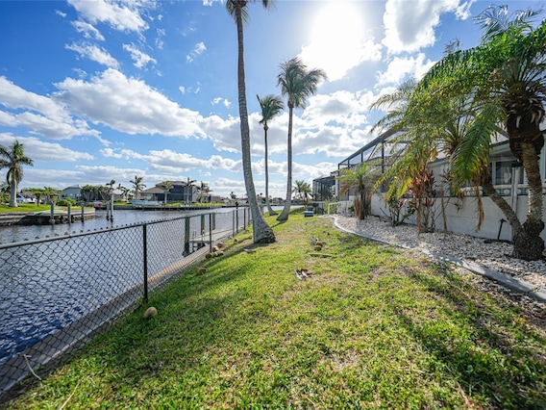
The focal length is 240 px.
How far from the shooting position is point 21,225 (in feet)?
69.4

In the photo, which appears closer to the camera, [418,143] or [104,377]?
[104,377]

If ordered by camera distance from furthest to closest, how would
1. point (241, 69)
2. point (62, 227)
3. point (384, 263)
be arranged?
point (62, 227) > point (241, 69) > point (384, 263)

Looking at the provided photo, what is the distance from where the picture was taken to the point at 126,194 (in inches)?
2736

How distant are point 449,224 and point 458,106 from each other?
425cm

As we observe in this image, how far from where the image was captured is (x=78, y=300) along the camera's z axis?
467 centimetres

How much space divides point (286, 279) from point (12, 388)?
3.26 metres

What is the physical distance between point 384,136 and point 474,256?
6315 mm

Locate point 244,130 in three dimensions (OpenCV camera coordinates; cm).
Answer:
(-94, -259, 830)

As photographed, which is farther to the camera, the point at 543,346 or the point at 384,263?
the point at 384,263

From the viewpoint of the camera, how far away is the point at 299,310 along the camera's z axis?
3.11 meters

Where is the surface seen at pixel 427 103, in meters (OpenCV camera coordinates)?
(3.37, -2.20, 4.94)

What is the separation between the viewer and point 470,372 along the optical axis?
1.84 metres

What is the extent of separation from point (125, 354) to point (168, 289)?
204 cm

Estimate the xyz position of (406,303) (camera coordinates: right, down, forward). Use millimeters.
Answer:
(1760, 1294, 2998)

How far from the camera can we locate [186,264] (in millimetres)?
6366

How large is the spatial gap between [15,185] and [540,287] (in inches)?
1766

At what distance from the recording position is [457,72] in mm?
4391

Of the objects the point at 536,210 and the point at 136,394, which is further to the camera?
the point at 536,210

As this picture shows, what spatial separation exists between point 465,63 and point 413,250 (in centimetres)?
388

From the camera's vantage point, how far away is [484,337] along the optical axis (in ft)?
7.24

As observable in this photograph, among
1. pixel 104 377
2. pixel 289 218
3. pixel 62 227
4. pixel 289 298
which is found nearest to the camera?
pixel 104 377

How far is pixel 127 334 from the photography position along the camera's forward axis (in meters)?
2.93
